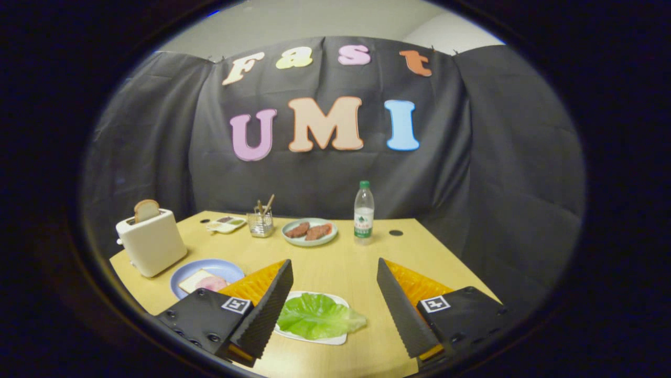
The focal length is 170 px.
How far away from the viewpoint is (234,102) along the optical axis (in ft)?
2.575

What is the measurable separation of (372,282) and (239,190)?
89.2 cm

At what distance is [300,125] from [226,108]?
0.578 meters

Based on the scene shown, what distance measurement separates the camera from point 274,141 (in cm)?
83.5

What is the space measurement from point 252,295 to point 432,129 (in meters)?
1.010

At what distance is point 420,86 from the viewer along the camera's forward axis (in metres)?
0.732

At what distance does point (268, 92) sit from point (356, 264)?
3.551 feet

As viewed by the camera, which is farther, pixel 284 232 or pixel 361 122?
pixel 361 122

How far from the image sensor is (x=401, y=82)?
28.97 inches

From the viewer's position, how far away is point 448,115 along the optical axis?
724 millimetres

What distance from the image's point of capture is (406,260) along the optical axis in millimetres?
449

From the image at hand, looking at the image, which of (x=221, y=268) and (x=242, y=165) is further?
(x=242, y=165)

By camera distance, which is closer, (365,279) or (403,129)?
(365,279)

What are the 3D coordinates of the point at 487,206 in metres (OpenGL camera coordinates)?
(0.803, -0.065, -0.674)

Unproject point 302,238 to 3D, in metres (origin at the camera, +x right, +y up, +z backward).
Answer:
(-0.137, -0.177, -0.599)

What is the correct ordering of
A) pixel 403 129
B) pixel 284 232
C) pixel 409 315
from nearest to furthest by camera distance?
pixel 409 315 < pixel 284 232 < pixel 403 129

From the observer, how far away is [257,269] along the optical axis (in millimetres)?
402

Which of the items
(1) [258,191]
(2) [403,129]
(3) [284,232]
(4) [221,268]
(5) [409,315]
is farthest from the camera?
(1) [258,191]

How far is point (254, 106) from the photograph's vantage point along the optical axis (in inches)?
31.28

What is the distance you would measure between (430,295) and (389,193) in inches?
31.48

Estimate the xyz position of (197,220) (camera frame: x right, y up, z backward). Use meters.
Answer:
(-0.773, -0.153, -0.687)

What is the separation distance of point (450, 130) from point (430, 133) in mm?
130

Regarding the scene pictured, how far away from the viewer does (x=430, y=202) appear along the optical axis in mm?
838
